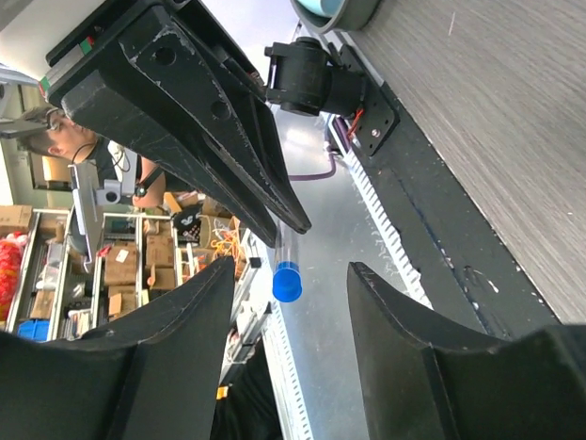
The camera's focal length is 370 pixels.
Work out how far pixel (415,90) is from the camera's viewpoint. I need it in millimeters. approximately 440 mm
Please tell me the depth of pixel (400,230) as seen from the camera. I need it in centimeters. approximately 45.0 cm
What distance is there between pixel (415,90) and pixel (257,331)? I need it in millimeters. approximately 628 mm
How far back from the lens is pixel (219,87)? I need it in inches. approximately 6.1 in
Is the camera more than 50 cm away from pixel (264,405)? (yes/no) yes
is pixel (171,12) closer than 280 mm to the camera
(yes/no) yes
